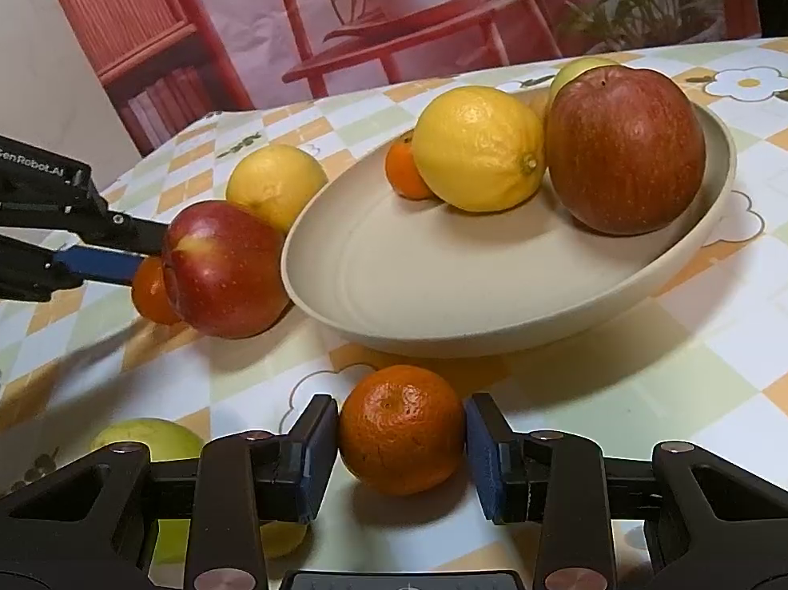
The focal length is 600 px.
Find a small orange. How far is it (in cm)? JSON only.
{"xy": [399, 433], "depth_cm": 12.9}
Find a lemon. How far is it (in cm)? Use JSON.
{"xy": [475, 141], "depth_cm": 23.2}
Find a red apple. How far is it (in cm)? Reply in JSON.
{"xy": [222, 278], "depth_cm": 24.0}
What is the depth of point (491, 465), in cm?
10.4
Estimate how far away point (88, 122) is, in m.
1.155
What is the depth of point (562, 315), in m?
0.163
